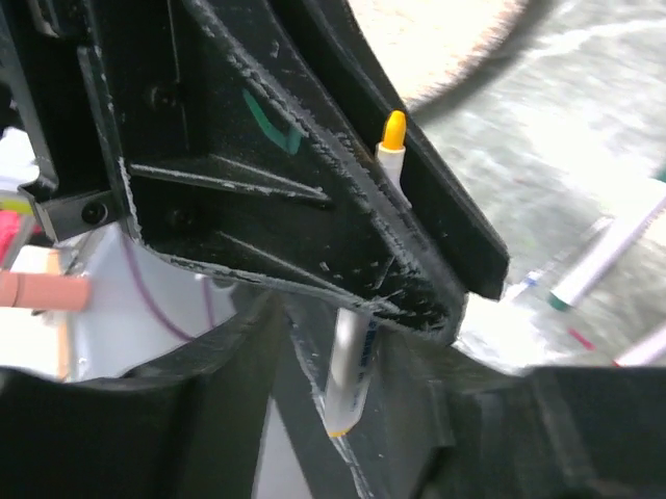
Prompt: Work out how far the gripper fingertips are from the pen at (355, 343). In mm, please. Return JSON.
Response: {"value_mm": 41}

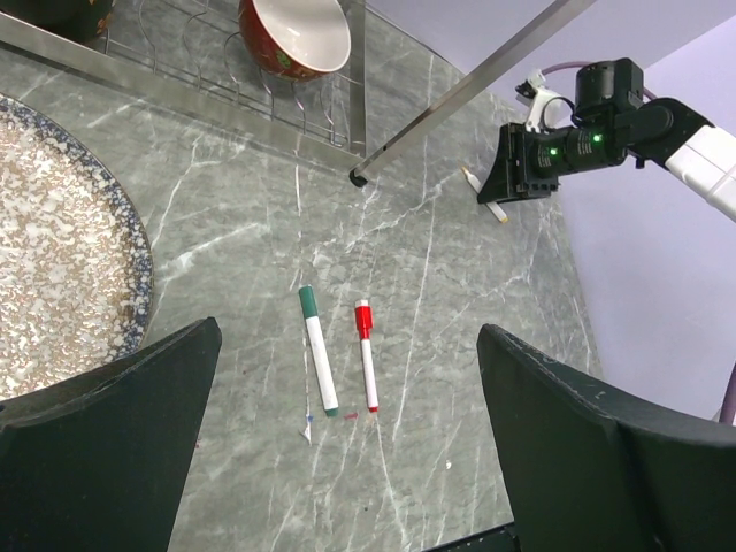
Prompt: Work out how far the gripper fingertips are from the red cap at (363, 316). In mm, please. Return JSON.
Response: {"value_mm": 314}

